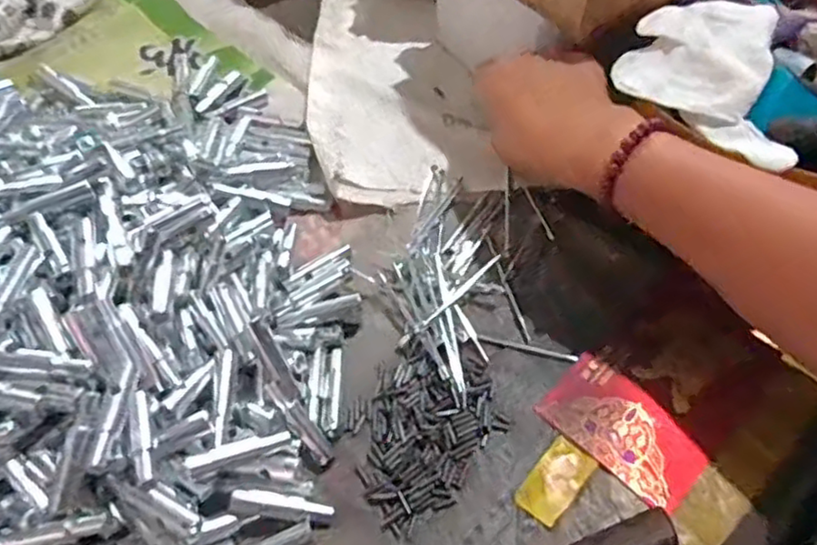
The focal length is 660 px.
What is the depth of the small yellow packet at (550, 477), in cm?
34.7
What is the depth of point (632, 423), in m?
0.362
